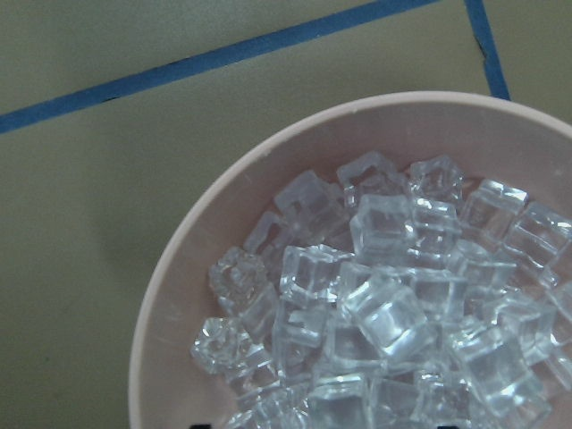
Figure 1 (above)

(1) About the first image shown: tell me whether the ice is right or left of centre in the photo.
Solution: right
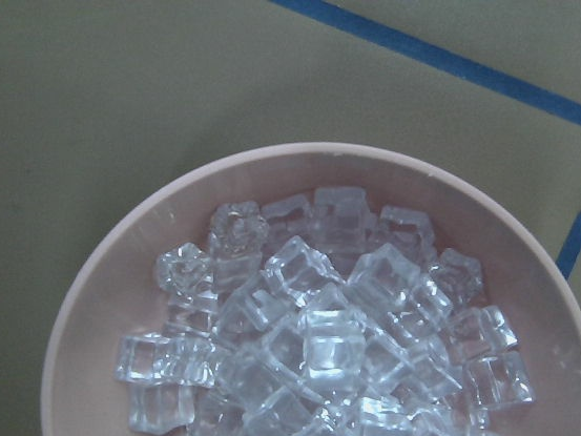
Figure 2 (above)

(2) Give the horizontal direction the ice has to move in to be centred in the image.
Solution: right
